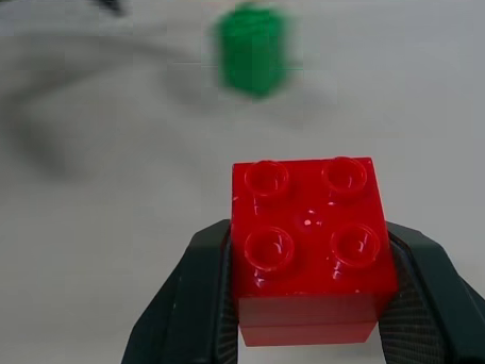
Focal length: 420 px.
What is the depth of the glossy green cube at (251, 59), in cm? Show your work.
Physical span ≈ 4.9 cm
Opposite edges: (250, 3), (252, 95)
Span in the image = √((252 - 250)² + (95 - 3)²) = 92 px
Distance = focal length × physical span / span in the image = 420 × 4.9 / 92 = 22.4 cm
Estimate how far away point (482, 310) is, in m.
0.065
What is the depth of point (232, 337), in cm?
7.1
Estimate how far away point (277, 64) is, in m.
0.239
